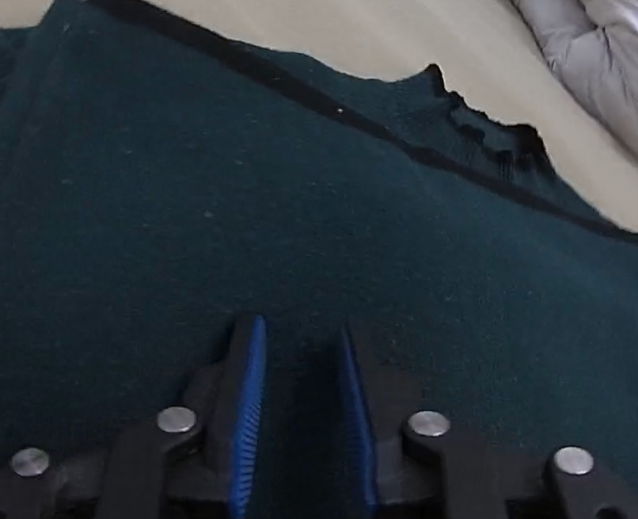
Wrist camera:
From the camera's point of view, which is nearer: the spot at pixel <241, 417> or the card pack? There isn't a card pack in this view.
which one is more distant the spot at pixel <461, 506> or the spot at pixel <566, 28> the spot at pixel <566, 28>
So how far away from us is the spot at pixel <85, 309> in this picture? 96mm
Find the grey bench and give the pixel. I don't see any grey bench in this image.
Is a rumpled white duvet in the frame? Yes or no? yes
